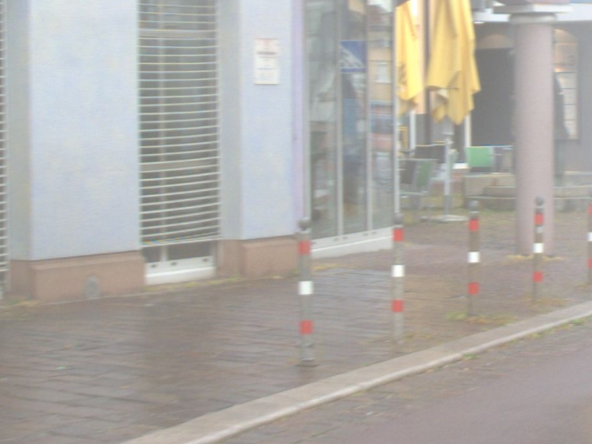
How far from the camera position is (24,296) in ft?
59.4

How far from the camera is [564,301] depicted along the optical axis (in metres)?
18.6

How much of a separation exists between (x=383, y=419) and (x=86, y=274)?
265 inches

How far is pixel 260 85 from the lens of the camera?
2037 centimetres

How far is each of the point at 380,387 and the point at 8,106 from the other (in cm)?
583

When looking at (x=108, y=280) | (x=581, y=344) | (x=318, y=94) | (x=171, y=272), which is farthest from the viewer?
(x=318, y=94)

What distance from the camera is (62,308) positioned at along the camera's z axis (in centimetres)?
1737

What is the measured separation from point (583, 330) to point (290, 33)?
4.91 metres

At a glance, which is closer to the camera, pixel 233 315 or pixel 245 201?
pixel 233 315

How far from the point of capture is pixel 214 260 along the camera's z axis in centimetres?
2036

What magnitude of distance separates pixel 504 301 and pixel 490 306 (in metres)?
1.15

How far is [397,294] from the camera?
18.8m

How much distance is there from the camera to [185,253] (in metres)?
20.0

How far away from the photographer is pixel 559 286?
1893cm

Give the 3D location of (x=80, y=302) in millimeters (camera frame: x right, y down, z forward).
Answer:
(-1688, 628, 17905)

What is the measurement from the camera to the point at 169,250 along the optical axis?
19.9 meters

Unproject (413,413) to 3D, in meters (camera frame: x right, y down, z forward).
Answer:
(0.64, 1.02, 12.30)

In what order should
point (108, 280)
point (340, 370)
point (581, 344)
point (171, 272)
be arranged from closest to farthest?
point (340, 370) → point (581, 344) → point (108, 280) → point (171, 272)

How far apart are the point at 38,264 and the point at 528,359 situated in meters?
4.72

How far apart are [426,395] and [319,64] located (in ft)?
29.0

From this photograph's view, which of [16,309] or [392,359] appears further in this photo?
[16,309]

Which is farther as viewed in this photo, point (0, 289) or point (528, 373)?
point (0, 289)

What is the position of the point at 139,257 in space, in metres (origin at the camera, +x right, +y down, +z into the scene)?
(-1.28, 0.29, 18.84)
